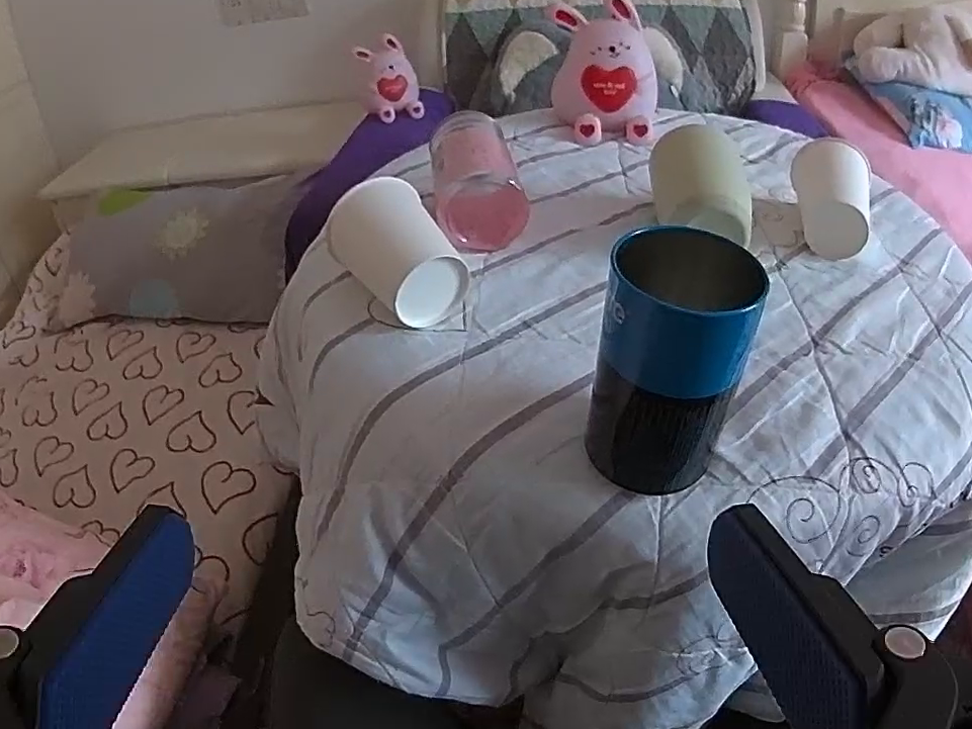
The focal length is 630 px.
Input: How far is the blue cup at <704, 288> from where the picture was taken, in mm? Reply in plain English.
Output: Maybe 251 millimeters.
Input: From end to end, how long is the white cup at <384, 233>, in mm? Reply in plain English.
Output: It's 102 millimeters long.
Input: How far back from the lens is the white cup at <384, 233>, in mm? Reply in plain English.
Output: Approximately 378 millimeters.
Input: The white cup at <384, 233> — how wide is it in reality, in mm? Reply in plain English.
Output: I'd put it at 58 millimeters.
